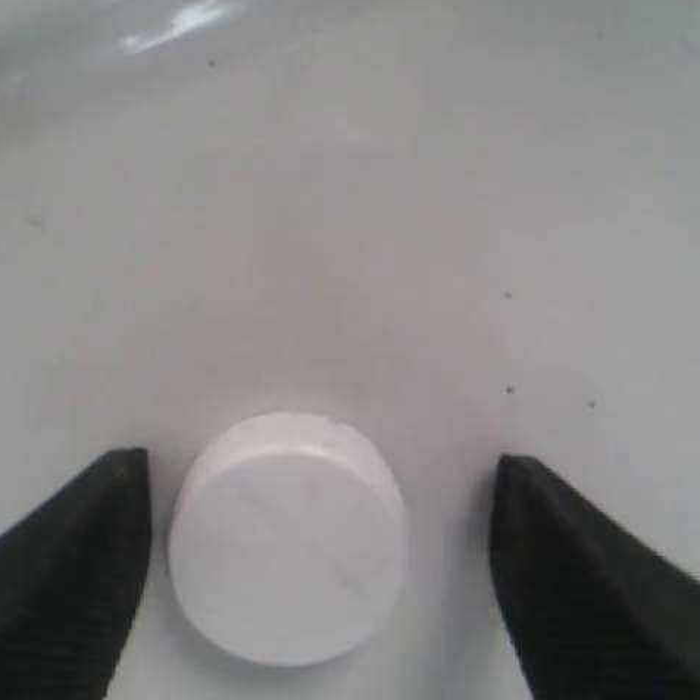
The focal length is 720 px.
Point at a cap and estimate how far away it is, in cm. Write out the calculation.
Pixel: (286, 556)
Endpoints: (288, 412), (288, 666)
Size in the image = 666 - 412 = 254 px
Actual size: about 3.9 cm
Depth = focal length * actual size / size in the image = 720 * 3.9 / 254 = 11.1 cm
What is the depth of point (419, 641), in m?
0.13
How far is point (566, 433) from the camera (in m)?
0.12
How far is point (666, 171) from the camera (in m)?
0.11
